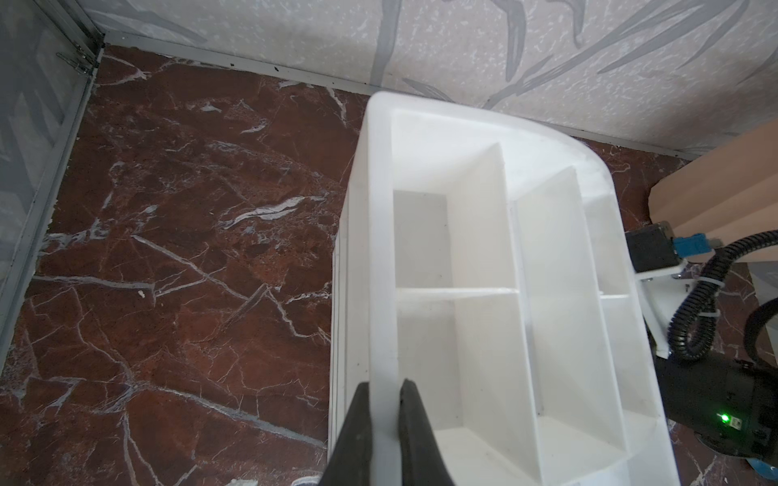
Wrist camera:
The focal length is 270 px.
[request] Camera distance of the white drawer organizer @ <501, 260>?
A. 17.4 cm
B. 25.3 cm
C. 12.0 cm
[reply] C. 12.0 cm
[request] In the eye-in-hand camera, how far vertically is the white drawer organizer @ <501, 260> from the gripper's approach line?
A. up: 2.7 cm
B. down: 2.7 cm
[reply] A. up: 2.7 cm
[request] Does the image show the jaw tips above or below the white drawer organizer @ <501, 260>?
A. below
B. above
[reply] A. below
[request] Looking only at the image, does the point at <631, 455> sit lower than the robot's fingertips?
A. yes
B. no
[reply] A. yes
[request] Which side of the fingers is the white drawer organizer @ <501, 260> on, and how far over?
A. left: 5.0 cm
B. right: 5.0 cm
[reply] B. right: 5.0 cm
